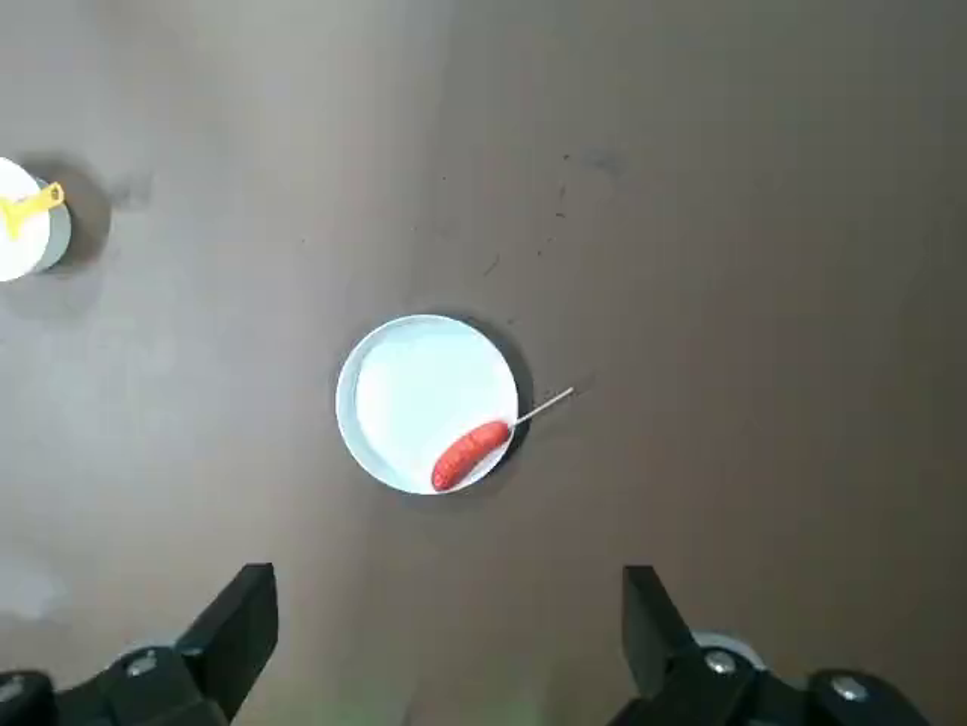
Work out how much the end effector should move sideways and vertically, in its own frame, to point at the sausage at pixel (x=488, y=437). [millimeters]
Right: 10 millimeters and down: 65 millimeters.
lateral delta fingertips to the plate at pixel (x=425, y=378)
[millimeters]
Left: 54 millimeters.
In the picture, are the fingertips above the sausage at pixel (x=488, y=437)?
No.
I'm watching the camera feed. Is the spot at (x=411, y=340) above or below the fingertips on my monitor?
Above.
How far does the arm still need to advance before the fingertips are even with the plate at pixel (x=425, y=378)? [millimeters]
About 441 millimeters.
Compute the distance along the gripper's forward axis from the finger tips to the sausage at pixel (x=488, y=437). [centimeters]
About 41.7 centimeters.
